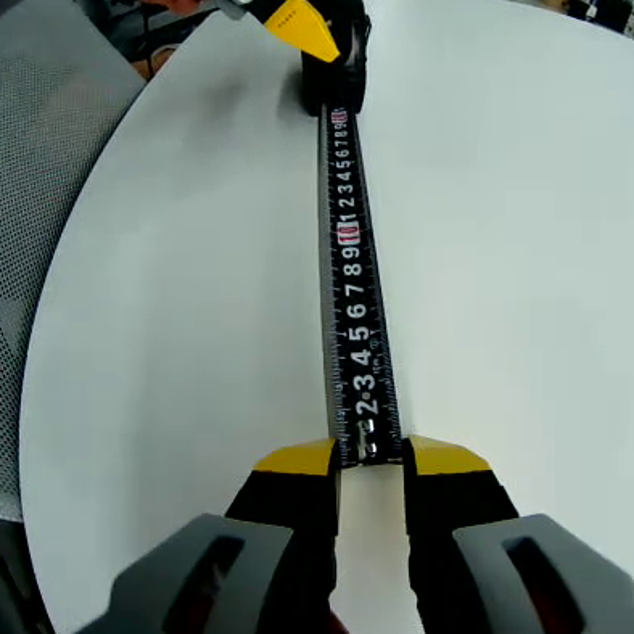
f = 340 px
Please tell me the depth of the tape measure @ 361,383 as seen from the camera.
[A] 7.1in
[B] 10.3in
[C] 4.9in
[C]
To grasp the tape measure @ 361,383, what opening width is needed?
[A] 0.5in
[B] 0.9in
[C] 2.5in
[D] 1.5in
[B]
